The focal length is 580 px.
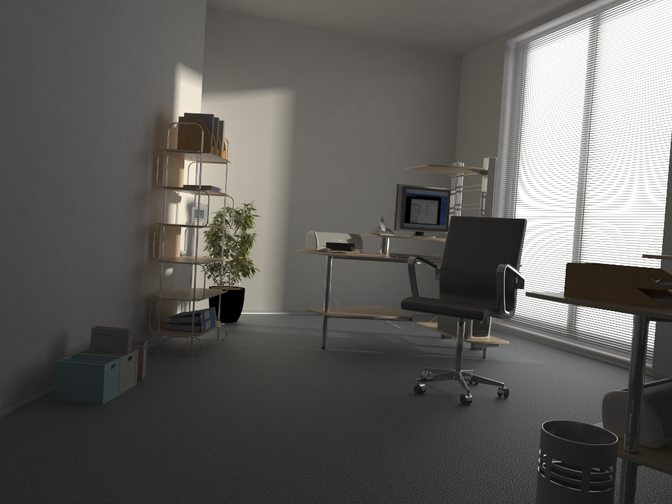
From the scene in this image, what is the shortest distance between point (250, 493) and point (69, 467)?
678 mm

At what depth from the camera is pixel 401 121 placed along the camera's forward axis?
6.44 meters

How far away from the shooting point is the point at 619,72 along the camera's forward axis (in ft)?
15.3

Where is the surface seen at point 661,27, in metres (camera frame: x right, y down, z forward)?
(2.41, -1.66, 4.31)

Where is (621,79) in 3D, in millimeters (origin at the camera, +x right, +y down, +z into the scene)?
(2280, -1378, 4654)

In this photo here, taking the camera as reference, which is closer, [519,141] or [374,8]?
[374,8]

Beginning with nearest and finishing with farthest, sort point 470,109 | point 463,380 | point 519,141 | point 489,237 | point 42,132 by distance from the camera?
1. point 42,132
2. point 463,380
3. point 489,237
4. point 519,141
5. point 470,109

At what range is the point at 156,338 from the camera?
14.0 ft

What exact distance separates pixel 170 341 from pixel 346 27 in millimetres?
3664

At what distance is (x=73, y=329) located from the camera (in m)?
3.15

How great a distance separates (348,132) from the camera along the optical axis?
6.23 meters

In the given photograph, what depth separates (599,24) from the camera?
16.4 ft

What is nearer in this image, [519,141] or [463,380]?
[463,380]

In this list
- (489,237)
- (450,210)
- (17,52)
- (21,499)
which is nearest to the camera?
(21,499)

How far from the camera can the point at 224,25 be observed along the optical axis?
5701 mm

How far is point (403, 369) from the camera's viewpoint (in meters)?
3.92

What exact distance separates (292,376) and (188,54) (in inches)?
105

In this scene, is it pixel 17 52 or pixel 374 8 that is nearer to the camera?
pixel 17 52

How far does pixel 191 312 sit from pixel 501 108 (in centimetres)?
376

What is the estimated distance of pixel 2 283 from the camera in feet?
8.39

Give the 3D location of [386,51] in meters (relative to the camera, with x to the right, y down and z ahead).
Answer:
(0.55, -2.18, 6.33)

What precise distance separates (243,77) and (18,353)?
12.6ft

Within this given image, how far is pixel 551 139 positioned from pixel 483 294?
2.62 m
